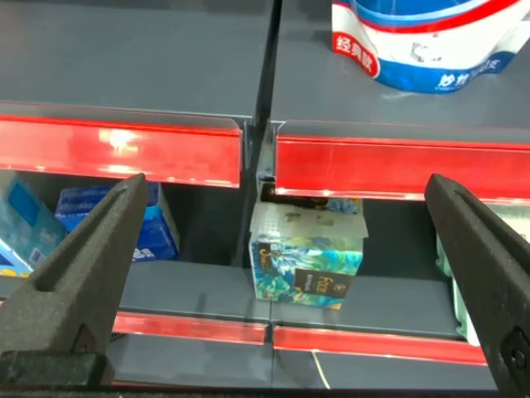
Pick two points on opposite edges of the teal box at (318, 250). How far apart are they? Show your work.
Actual size ≈ 12.8 cm
Edge pixels: (250, 237), (361, 259)
Size in pixels = √((361 − 250)² + (259 − 237)²) = 113 px
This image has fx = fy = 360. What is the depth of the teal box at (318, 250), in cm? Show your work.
Depth = focal length × actual size ÷ size in pixels = 360 × 12.8 ÷ 113 = 40.8 cm
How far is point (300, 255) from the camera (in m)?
0.423
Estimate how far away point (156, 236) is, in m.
0.551
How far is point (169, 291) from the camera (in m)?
0.584
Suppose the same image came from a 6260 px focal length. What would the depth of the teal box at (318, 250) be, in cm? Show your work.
Depth = focal length × actual size ÷ size in pixels = 6260 × 12.8 ÷ 113 = 709.1 cm
